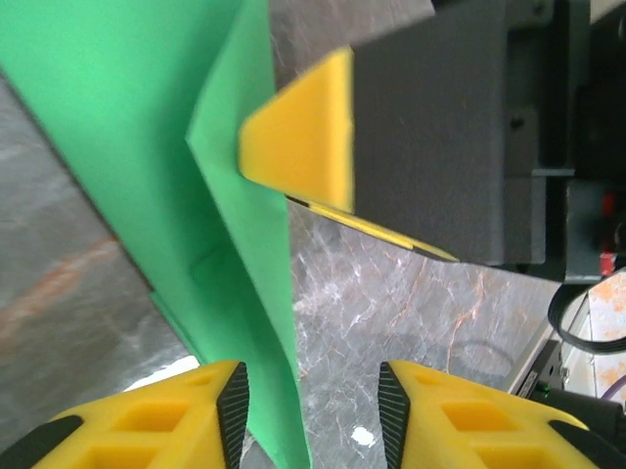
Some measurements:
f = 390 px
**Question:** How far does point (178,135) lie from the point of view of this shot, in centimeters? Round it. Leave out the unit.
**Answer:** 11

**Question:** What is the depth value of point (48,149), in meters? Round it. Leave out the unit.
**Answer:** 0.09

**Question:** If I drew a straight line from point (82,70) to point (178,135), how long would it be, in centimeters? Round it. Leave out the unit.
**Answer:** 3

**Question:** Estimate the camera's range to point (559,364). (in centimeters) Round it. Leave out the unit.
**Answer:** 41

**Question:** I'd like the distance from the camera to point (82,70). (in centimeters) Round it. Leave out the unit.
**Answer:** 10

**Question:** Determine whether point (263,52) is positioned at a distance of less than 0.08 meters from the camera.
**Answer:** no

